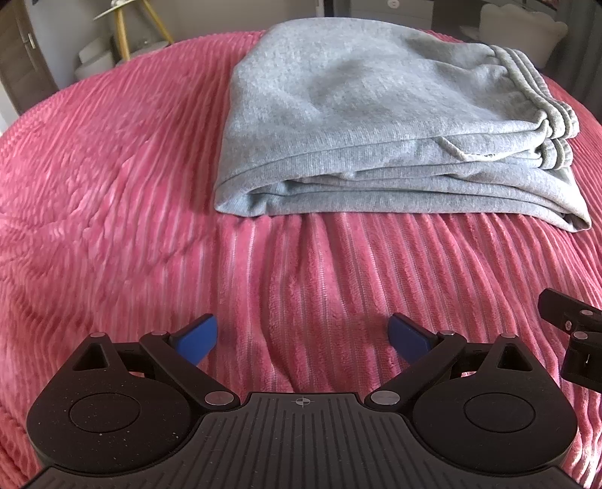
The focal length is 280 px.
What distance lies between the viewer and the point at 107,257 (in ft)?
0.57

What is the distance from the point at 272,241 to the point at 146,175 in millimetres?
134

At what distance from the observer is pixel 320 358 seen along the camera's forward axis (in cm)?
13.8

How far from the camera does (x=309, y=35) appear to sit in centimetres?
20.6

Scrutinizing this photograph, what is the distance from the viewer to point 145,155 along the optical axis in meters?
0.23

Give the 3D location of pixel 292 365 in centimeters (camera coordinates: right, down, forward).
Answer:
(-0.5, 6.0, 13.7)

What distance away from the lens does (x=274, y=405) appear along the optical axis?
6.1 cm

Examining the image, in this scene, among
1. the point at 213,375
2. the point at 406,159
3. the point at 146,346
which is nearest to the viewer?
the point at 146,346

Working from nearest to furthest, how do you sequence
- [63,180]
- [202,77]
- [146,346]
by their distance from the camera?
[146,346] → [63,180] → [202,77]

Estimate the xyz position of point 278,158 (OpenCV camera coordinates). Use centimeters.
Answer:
(-1.4, -5.2, 16.0)

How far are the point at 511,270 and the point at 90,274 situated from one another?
29.7cm

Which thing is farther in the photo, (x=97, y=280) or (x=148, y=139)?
(x=148, y=139)

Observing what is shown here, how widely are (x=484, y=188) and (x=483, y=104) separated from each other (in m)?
0.09

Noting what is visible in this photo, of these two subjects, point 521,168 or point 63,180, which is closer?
point 521,168

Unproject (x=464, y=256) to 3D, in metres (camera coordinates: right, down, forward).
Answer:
(0.103, 0.006, 0.160)

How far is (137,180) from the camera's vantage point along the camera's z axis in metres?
0.21

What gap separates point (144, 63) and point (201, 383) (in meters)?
0.58

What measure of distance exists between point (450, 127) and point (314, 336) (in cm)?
14.7

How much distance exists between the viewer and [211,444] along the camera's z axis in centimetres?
4.6

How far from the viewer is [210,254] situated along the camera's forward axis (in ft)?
0.57

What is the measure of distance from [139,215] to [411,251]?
0.20 m

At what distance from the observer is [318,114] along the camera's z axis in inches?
6.72

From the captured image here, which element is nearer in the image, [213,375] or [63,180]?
[213,375]
